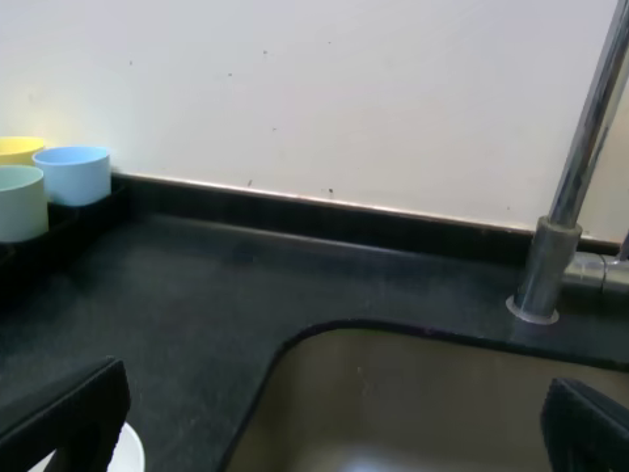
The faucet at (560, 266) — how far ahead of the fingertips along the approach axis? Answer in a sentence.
In the gripper's forward direction, the gap from the tips to the faucet at (560, 266) measures 0.265 m.
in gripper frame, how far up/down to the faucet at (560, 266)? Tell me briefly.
The gripper should go 0.129 m down.
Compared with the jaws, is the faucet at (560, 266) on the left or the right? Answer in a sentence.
Aligning the TCP with the faucet at (560, 266) requires a shift to the right.
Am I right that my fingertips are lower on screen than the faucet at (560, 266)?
Yes.
